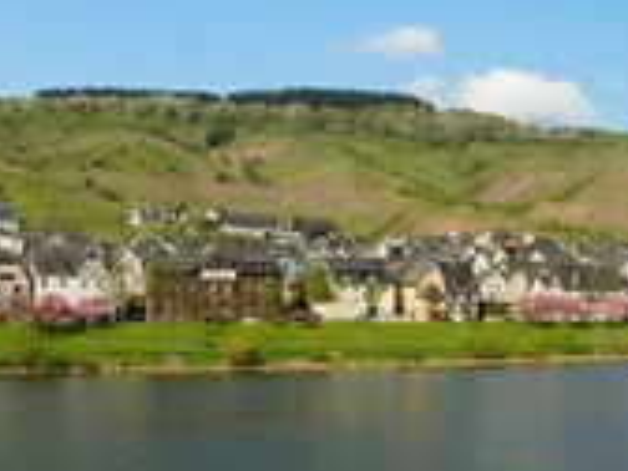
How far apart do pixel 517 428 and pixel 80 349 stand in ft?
92.6

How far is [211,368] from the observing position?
243 feet

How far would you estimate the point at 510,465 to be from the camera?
152ft

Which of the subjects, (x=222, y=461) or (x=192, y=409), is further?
(x=192, y=409)

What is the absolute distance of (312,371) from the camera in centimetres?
7564

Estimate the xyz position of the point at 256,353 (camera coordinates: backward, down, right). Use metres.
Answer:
(-76.28, 6.38, -3.20)

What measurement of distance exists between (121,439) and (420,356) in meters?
36.0

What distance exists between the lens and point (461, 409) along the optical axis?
61.1m

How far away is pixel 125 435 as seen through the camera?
50045mm

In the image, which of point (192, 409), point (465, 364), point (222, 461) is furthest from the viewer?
point (465, 364)

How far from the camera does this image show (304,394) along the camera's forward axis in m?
64.6

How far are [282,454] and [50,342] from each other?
3224 centimetres

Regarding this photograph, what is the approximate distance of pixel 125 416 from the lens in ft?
181

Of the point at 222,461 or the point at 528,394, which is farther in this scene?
the point at 528,394

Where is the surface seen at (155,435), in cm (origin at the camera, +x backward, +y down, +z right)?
(-5037, 726, -572)

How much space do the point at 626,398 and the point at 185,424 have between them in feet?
77.3

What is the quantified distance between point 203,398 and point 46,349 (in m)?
13.8

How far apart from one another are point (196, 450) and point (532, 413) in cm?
1838

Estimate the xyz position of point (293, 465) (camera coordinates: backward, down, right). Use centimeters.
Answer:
(-4469, 726, -71)

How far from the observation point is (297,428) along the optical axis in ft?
175

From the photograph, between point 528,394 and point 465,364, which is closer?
point 528,394

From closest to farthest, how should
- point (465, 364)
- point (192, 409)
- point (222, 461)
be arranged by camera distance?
point (222, 461) < point (192, 409) < point (465, 364)

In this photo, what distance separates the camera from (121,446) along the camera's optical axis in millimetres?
47376
